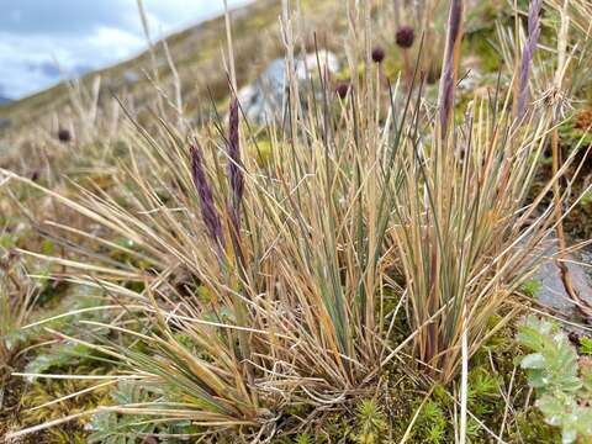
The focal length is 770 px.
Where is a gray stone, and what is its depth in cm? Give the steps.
Position in the image: (275, 86)
Opposite edges: (244, 111), (329, 52)
Apparent size = √((329 - 244)² + (111 - 52)²) = 103 px
True size ≈ 22.0 cm
Depth = focal length × true size / apparent size = 770 × 22.0 / 103 = 164.5 cm
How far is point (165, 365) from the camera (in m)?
0.955
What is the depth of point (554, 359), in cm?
91.5
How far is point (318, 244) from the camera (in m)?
0.947
